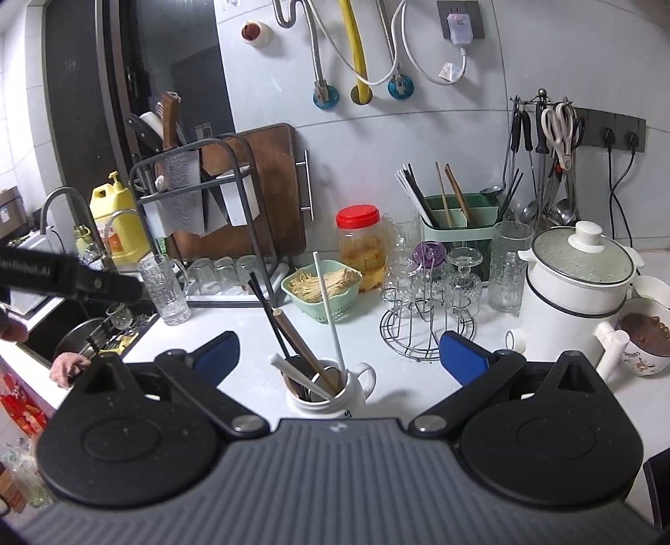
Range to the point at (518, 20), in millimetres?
about 421 millimetres
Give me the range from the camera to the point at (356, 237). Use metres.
about 0.633 metres
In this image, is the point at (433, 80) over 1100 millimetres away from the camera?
nope
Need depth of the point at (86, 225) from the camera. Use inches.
about 40.7 inches
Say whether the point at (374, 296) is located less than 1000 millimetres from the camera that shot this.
yep
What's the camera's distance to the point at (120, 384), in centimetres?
about 6.3 centimetres
